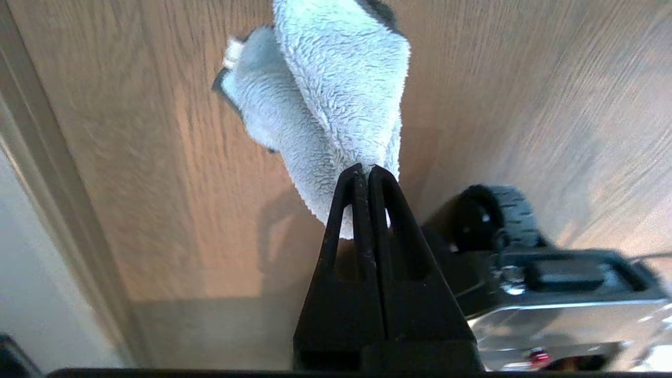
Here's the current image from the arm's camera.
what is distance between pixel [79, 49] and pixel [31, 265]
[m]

The 3D distance between pixel [79, 49] and pixel [31, 265] comes to 0.255 meters.

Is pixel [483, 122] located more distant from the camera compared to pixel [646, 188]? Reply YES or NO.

NO

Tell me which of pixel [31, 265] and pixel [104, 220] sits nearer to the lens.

Between pixel [31, 265] and pixel [104, 220], the lens is nearest to pixel [31, 265].

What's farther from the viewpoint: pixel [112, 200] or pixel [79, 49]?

Of pixel [112, 200] and pixel [79, 49], the camera is farther from pixel [112, 200].

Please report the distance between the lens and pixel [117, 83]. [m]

The distance between the camera and pixel [117, 83] comes out to 0.381 meters.

